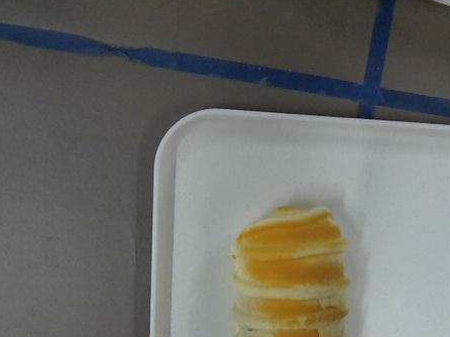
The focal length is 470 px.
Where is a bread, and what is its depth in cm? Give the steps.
Position in the image: (292, 281)
Endpoints: (235, 336), (345, 335)
Span in pixels = √((345 − 235)² + (336 − 335)²) = 110 px
Actual span ≈ 6.3 cm
Distance from the camera = focal length × actual span / span in pixels = 470 × 6.3 / 110 = 26.9 cm
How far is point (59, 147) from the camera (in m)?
0.266
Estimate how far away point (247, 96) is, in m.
0.268
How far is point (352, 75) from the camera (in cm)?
26.9
